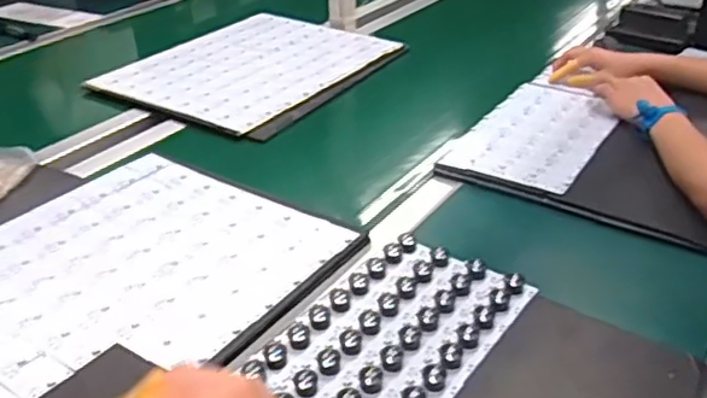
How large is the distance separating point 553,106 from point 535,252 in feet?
0.997

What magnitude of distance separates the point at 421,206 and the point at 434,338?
302mm

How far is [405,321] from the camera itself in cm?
72.1

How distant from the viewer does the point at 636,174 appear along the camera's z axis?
98.9 cm

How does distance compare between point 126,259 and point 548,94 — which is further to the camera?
point 548,94

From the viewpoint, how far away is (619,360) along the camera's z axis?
2.267ft

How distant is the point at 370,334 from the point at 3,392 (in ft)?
1.093

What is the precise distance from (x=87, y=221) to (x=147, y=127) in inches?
11.05

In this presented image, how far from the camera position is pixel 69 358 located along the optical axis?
0.671m

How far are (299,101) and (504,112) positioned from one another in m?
0.322

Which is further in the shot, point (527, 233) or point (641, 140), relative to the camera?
point (641, 140)

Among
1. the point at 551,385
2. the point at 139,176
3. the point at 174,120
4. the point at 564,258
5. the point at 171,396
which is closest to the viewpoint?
the point at 171,396

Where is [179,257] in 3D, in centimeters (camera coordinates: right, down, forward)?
(-19.1, 6.4, 79.8)

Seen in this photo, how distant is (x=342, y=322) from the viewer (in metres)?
0.723

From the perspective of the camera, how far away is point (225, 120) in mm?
1123

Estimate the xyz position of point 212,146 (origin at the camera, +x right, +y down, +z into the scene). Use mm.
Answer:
(-210, -78, 1084)

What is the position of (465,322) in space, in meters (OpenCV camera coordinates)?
(0.110, 0.122, 0.719)

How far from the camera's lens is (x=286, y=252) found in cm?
80.3

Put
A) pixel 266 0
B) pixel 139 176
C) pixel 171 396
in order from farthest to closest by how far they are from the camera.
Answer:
pixel 266 0, pixel 139 176, pixel 171 396

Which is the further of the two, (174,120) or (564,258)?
(174,120)

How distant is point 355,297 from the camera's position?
0.751 metres

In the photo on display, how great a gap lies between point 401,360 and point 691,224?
1.387 feet

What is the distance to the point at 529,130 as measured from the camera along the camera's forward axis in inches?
41.70
